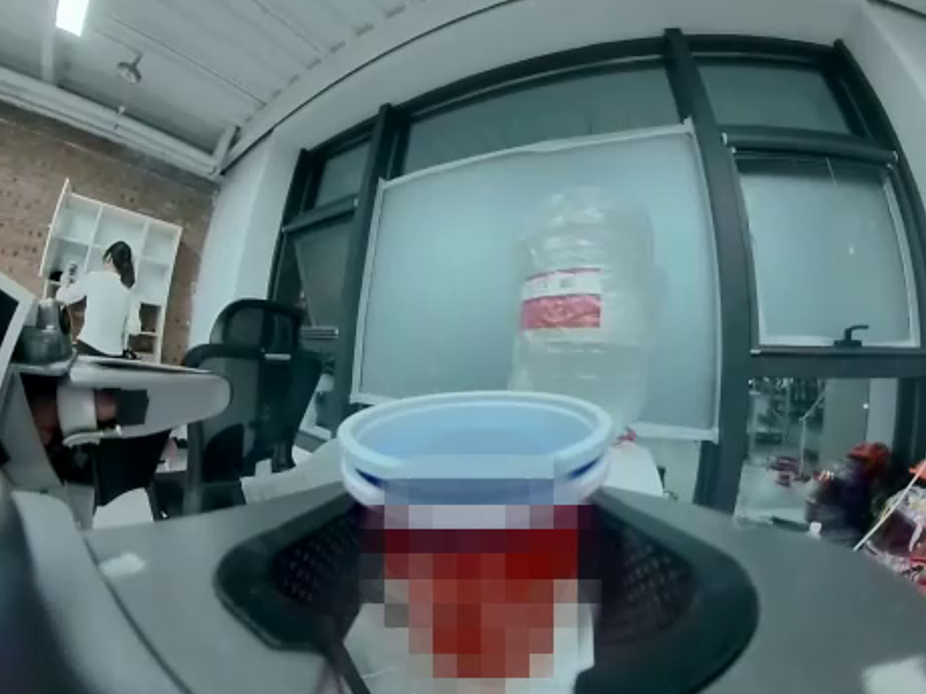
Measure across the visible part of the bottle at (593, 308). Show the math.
Physical span ≈ 22.8 cm
Opposite edges: (523, 303), (655, 314)
Span in the image = √((655 - 523)² + (314 - 303)²) = 132 px
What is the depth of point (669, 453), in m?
0.930
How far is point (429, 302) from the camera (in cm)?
137.7
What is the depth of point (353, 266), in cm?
149.6
